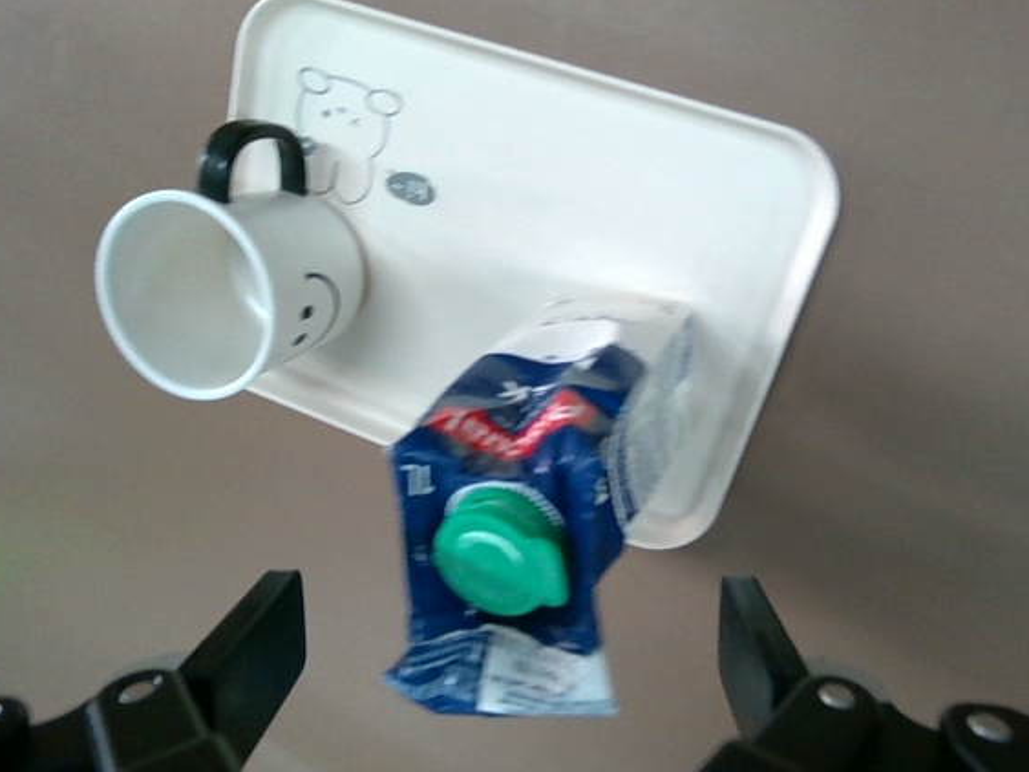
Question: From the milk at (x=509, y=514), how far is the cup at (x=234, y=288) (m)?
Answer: About 0.273 meters, straight-line.

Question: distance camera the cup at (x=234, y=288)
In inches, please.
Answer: I'd estimate 14.9 inches.

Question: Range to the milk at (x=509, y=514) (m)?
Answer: 0.172 meters.

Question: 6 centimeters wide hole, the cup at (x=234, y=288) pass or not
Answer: no

